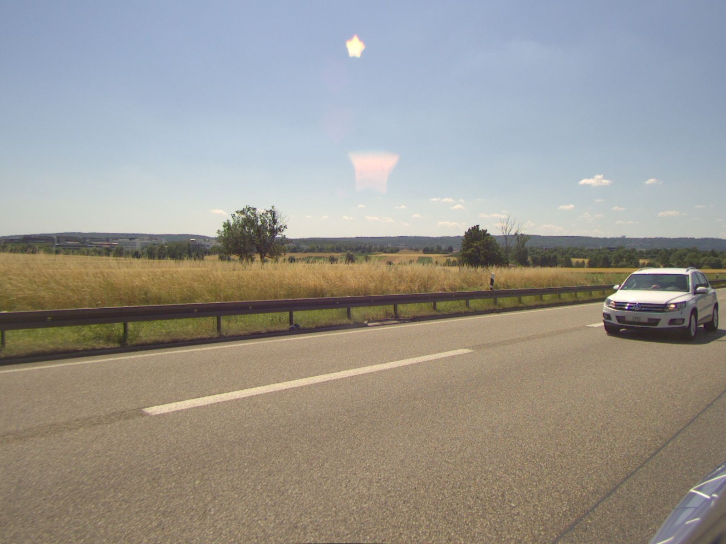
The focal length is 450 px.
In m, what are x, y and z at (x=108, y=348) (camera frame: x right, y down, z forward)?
(-4.69, 1.36, 8.12)

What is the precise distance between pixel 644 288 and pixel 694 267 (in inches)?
61.0

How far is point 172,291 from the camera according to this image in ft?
41.2

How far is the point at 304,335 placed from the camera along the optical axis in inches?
412

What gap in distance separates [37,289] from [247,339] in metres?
6.15

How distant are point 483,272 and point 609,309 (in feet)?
55.9

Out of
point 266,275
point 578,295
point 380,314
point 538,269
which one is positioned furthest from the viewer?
point 538,269

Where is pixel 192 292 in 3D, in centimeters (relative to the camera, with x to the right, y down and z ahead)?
(-492, 57, 1282)

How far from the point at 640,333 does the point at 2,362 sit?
1304 centimetres

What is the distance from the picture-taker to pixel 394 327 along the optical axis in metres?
12.0

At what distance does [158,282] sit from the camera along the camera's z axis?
12.2 meters

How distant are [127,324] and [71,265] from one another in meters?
3.55

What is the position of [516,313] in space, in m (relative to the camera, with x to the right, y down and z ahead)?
(5.44, 1.41, 16.28)

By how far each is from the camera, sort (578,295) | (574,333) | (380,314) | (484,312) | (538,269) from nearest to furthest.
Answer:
1. (574,333)
2. (380,314)
3. (484,312)
4. (578,295)
5. (538,269)

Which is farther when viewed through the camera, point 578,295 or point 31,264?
point 578,295

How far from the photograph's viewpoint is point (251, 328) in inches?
411

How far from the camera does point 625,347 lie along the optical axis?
9.05 m

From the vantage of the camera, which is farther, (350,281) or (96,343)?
(350,281)

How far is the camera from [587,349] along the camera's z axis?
882 cm

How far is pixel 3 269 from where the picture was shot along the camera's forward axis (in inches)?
482

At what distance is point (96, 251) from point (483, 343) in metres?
13.2

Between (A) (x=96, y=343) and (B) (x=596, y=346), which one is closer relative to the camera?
(A) (x=96, y=343)

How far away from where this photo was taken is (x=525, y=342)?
31.7 feet
